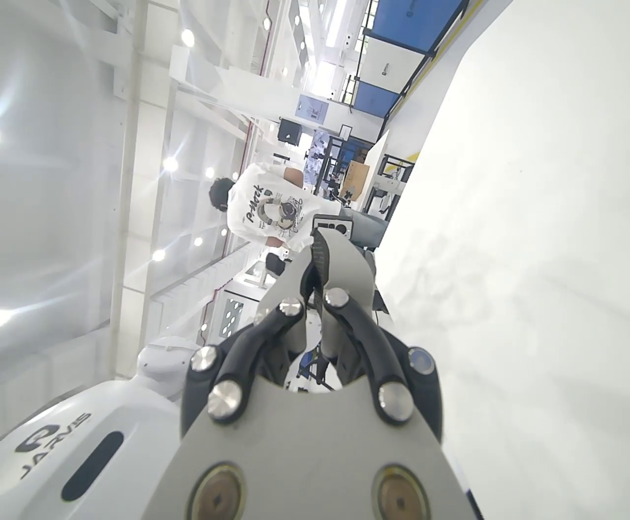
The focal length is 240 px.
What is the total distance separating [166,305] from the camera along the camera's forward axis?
4.20 meters

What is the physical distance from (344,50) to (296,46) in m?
1.11

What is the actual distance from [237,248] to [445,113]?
5973 mm

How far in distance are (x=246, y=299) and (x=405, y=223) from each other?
563.8 cm

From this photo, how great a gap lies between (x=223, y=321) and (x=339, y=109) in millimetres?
5400

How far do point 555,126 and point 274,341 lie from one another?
0.32 m

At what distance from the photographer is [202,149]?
434.4cm

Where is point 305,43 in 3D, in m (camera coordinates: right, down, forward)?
(-0.297, -4.697, 5.054)

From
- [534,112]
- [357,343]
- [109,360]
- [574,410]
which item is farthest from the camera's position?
[109,360]

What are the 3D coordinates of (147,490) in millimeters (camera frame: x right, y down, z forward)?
(-208, 292, 261)

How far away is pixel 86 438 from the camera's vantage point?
0.27 meters

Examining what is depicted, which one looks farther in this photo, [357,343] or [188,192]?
[188,192]

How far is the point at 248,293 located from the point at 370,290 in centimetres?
594.4

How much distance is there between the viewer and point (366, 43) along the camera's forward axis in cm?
301.3

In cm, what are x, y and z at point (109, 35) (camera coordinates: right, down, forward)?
(-254.3, -256.7, 261.7)

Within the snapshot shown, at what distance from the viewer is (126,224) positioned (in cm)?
334.3

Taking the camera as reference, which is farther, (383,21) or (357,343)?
(383,21)

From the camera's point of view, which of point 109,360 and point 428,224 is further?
point 109,360

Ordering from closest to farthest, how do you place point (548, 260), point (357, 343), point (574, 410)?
point (357, 343) < point (574, 410) < point (548, 260)

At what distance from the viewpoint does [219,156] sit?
484.0 cm

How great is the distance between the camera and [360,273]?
4.01 inches

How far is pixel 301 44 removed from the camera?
5.03 m

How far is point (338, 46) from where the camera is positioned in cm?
481.4
